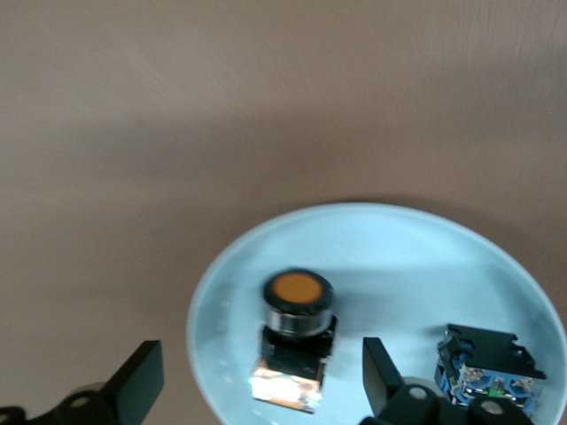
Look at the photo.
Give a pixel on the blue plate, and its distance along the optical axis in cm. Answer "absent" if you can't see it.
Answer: [372, 240], 16 centimeters
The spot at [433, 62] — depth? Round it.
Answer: Approx. 14 centimeters
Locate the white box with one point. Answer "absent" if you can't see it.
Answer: absent
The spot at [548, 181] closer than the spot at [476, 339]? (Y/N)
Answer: Y
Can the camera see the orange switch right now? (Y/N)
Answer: Y
